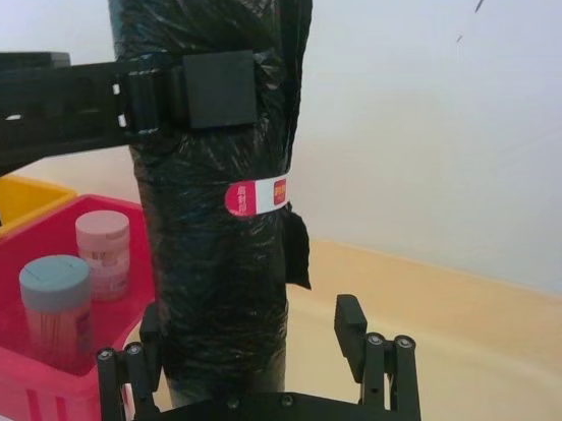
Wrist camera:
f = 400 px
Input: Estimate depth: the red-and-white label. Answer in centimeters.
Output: 11.5
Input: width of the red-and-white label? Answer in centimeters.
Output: 1.0
